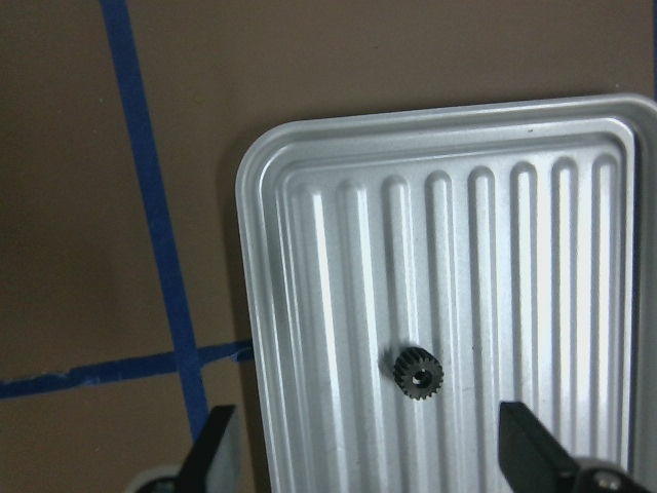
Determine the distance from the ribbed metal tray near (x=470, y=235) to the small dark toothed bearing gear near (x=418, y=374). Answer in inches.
2.7 inches

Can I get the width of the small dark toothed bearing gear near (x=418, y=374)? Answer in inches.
0.9 inches

